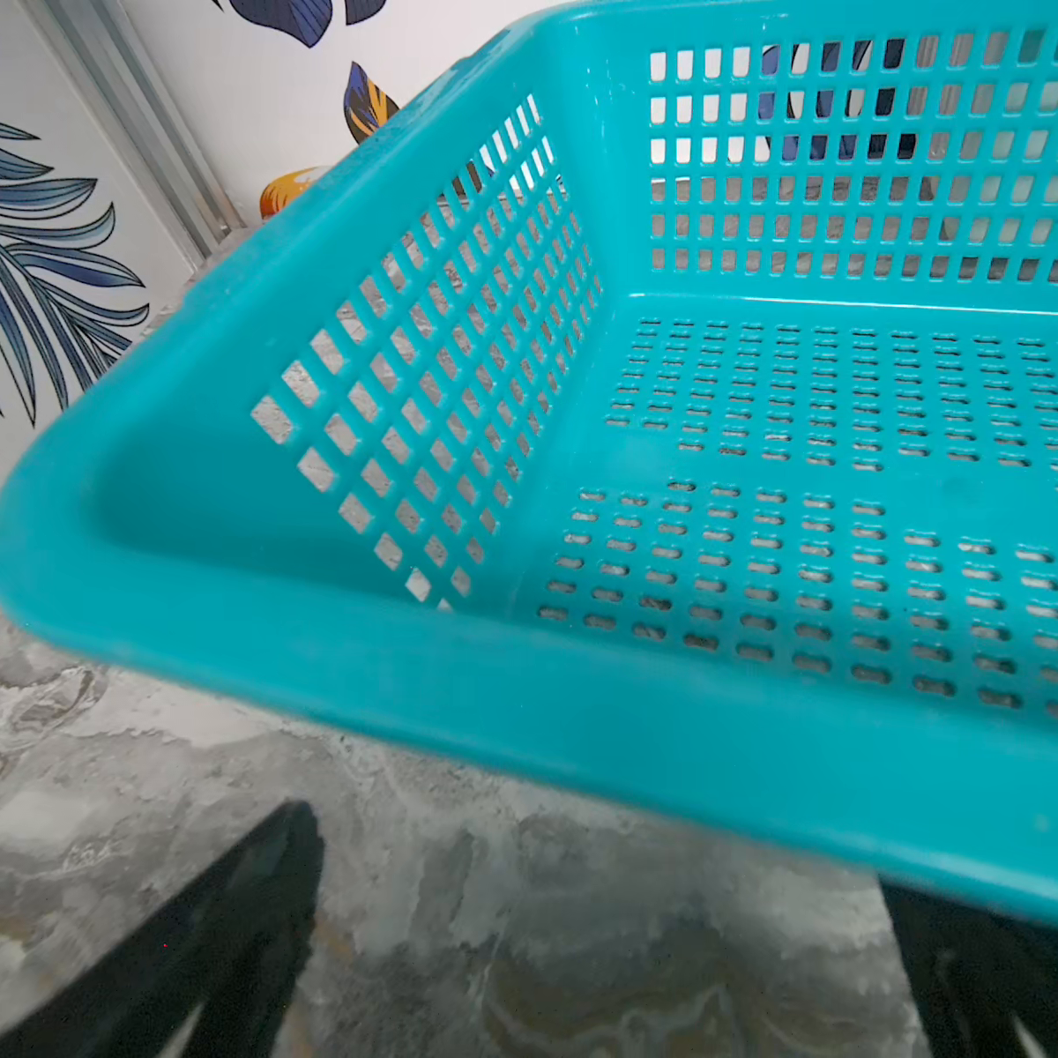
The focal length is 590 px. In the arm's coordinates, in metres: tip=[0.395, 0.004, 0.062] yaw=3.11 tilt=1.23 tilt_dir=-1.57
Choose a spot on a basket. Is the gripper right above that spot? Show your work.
Basket: pixel (809, 438)
Where the gripper would land: (628, 909)
Gap right in the image ≈ 0.068 m
Gap up in the image ≈ 0.130 m
Image right, in the arm's axes = (cos(yaw), sin(yaw)) = (cos(3.11), sin(3.11)) = (-1.000, 0.032)
Image up, in the arm's axes = (-sin(yaw), cos(yaw)) = (-0.032, -1.000)
Move = gap right × image right + gap up × image up = 0.068 × (-1.000, 0.032) + 0.130 × (-0.032, -1.000) = (-0.072, -0.128) m
Goal = tip + move = (0.395, 0.004) + (-0.072, -0.128) = (0.323, -0.124) m
Length of the move = √((-0.072)² + (-0.128)²) = 0.147 m
Lined up (within 0.02 m)? 0.147 ≥ 0.02, so no
